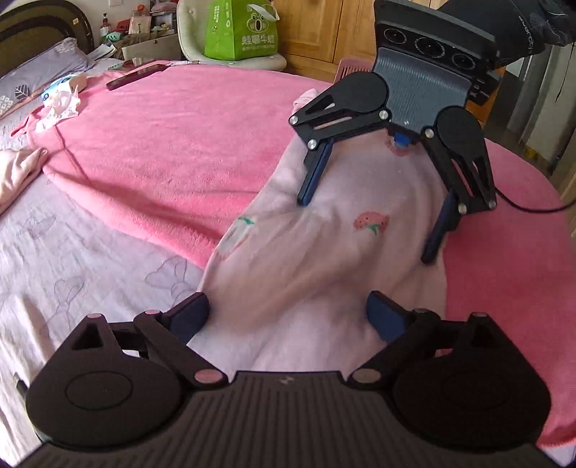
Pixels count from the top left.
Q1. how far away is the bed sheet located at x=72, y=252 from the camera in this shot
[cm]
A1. approximately 15.5cm

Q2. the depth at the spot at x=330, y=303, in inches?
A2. approximately 5.2in

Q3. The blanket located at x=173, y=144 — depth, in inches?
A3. approximately 10.0in

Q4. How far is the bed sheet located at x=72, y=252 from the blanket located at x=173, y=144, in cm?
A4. approximately 15.2cm

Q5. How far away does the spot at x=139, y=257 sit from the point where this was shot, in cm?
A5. approximately 15.8cm

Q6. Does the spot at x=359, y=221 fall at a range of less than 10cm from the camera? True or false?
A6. false

